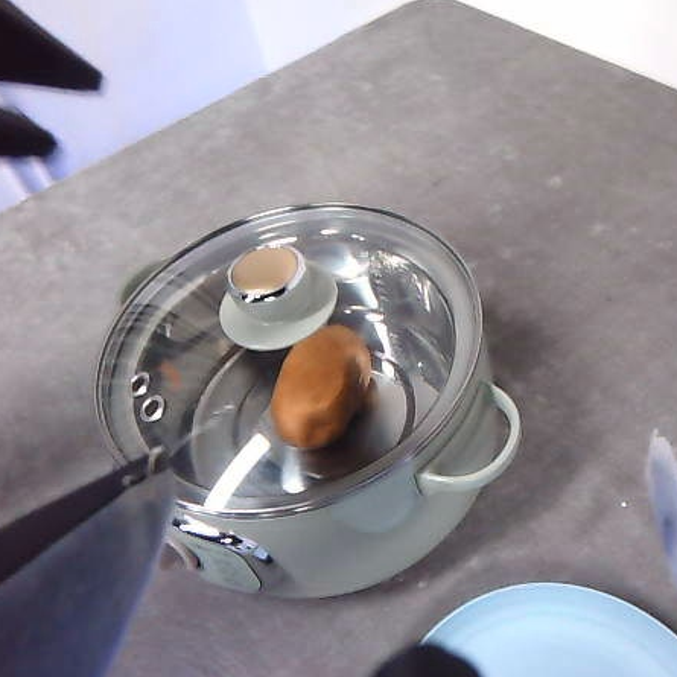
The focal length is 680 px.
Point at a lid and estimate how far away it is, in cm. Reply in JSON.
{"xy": [183, 394], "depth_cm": 46.5}
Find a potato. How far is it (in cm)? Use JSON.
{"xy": [324, 375], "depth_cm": 43.8}
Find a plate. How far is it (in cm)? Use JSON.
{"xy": [545, 642], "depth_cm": 41.0}
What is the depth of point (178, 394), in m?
0.461
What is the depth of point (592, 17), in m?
0.788
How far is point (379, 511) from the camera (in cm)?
37.7
